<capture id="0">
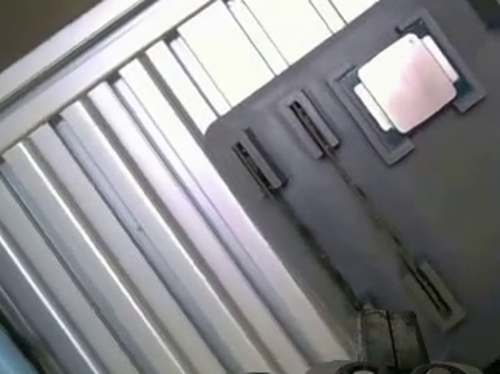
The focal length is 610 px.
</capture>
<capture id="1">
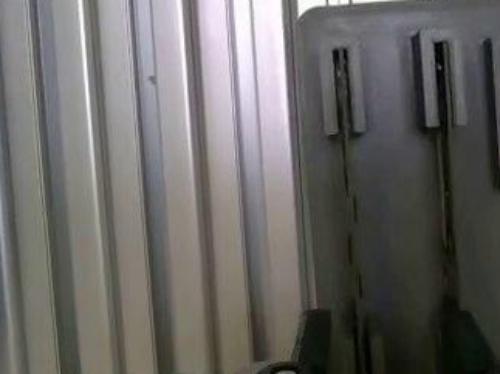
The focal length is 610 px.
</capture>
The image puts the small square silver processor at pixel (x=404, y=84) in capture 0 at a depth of 307 mm.
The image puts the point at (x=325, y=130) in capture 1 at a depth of 216 mm.
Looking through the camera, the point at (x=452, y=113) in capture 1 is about 210 mm away.
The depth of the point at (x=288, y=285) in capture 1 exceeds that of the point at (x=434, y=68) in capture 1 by 48 mm.
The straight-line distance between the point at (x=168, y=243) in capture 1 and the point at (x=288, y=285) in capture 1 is 53 mm.
